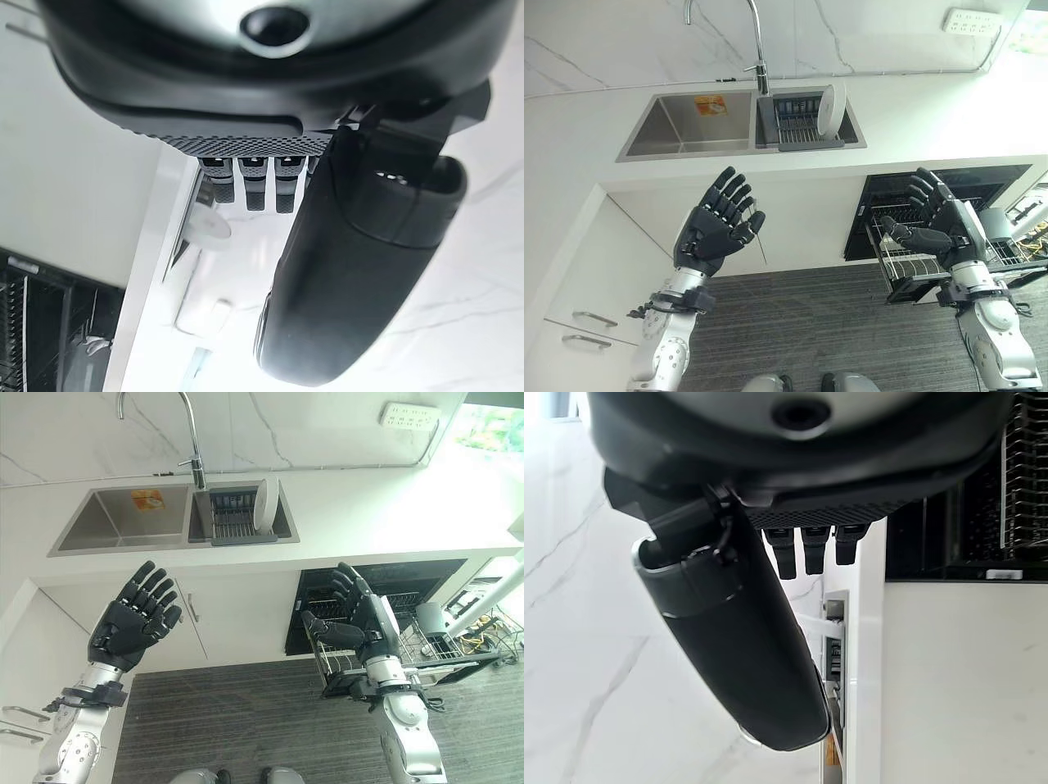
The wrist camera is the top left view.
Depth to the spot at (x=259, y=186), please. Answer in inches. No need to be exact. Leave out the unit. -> 8
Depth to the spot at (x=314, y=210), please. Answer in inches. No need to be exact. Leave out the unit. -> 3
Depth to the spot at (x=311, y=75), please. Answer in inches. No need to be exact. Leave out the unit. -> 2
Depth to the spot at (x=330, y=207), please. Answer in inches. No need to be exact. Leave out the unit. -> 3
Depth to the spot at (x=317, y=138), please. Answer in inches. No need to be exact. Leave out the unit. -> 4
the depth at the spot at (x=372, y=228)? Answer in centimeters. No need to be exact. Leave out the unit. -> 6
